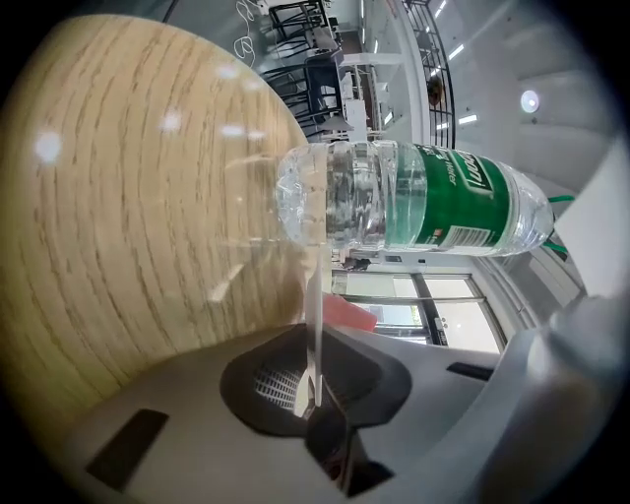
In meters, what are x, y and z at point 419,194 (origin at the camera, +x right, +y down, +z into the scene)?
(0.060, -0.033, 0.070)

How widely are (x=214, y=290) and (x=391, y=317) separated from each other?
3295mm

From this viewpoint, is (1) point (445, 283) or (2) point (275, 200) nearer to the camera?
(2) point (275, 200)

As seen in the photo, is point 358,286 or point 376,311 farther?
point 358,286

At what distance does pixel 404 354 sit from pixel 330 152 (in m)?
0.122

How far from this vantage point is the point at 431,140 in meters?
2.564

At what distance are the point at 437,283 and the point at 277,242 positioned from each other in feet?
14.046

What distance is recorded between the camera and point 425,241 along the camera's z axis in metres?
0.083

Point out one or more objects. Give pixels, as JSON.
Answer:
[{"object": "slice", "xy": [346, 312]}]

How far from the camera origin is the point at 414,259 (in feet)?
11.140

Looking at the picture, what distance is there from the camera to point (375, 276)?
3.464 meters

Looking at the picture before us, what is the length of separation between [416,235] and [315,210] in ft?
0.217

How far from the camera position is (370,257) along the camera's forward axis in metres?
3.480

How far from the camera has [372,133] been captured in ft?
10.598

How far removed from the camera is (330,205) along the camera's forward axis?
0.290 feet

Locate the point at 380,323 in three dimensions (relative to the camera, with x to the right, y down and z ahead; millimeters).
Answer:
(1312, 1379, 2585)

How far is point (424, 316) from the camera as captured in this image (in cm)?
240.1

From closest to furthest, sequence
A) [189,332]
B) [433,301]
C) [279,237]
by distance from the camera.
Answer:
[189,332]
[279,237]
[433,301]
